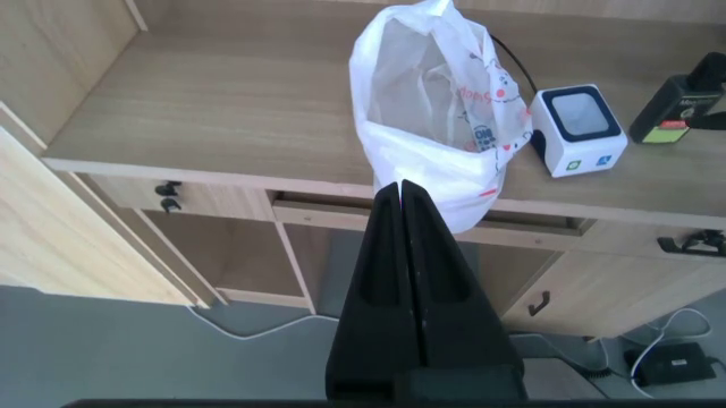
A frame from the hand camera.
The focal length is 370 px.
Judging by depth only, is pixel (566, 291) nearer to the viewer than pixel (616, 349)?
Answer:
yes
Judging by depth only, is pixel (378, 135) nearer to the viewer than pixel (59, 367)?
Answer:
yes
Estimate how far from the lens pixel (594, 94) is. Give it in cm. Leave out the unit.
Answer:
48.1
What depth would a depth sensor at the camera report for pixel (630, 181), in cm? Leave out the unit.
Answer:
49.4
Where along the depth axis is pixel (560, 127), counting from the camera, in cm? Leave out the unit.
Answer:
44.5
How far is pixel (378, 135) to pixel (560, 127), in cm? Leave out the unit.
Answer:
22.6
